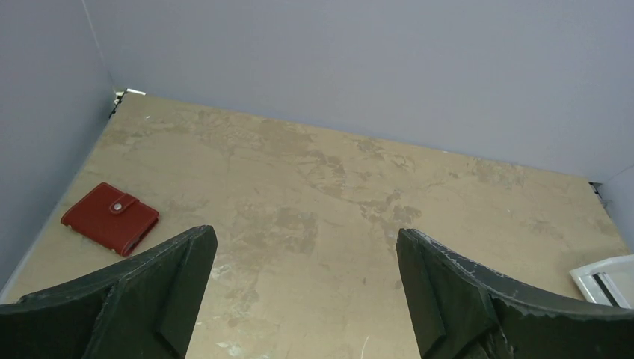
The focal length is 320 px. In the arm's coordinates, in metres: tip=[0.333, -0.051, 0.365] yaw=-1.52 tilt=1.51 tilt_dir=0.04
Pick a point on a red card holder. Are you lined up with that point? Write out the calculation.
Red card holder: pixel (108, 217)
Where the gripper would land if lowered straight down: below the image
Error right in the image ≈ -0.231 m
Error up in the image ≈ 0.171 m
Image right, in the arm's axes = (cos(yaw), sin(yaw)) = (cos(-1.52), sin(-1.52)) = (0.051, -0.999)
Image up, in the arm's axes = (-sin(yaw), cos(yaw)) = (0.999, 0.051)
Move = error right × image right + error up × image up = -0.231 × (0.051, -0.999) + 0.171 × (0.999, 0.051) = (0.159, 0.239) m
Goal = tip + move = (0.333, -0.051) + (0.159, 0.239) = (0.492, 0.188) m
Length of the move = √(0.159² + 0.239²) = 0.287 m
Lined up (within 0.02 m)? 0.287 ≥ 0.02, so no
